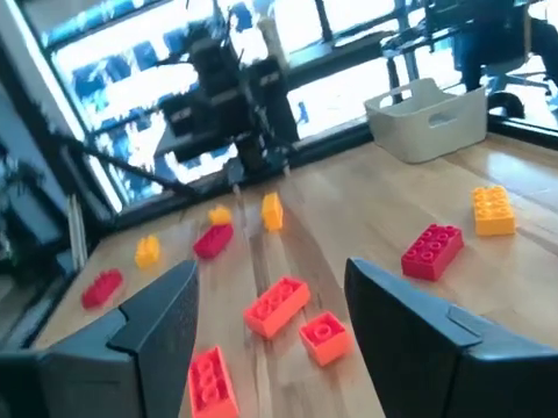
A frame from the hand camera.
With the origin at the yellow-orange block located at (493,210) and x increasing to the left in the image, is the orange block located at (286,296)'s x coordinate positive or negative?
Positive
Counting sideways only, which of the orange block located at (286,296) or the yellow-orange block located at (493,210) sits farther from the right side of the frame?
The orange block
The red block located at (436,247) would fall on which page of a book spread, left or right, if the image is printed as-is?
Right
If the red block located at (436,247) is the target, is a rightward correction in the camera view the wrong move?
No
